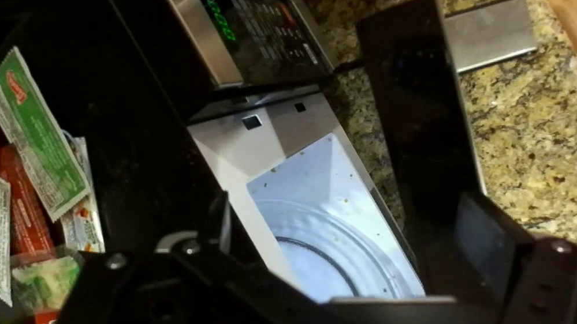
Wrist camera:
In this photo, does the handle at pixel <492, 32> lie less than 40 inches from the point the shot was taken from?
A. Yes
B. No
A.
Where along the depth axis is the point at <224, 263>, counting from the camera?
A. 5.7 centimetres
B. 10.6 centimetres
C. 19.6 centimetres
B.
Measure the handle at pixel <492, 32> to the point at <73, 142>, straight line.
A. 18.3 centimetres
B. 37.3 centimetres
B.
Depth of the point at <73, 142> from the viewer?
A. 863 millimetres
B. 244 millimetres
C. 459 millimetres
B.
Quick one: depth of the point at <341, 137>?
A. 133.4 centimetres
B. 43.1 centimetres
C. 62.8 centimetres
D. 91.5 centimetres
B.
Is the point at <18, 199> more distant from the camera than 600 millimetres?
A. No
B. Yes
A.
